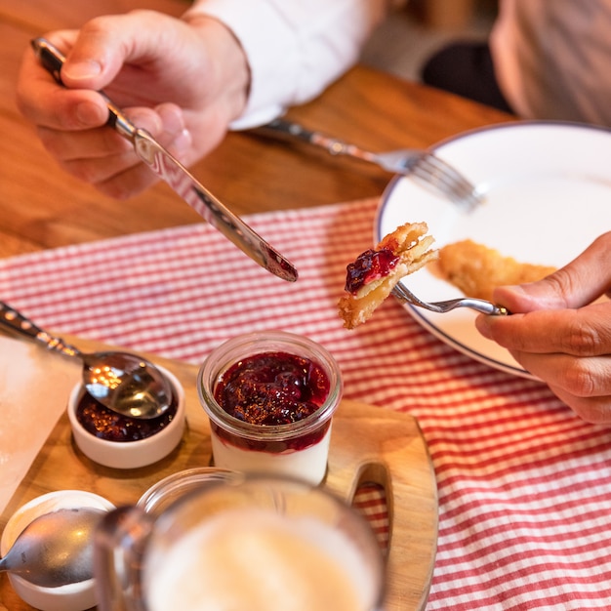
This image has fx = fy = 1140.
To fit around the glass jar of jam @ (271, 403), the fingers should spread 0.073 meters.
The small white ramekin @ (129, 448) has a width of 0.060 meters.
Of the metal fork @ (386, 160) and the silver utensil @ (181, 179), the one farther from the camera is the metal fork.
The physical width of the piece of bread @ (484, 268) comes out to 0.034 meters.
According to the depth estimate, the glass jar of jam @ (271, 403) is 0.601 meters from the camera.
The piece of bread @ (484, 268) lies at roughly 0.746 meters from the camera.
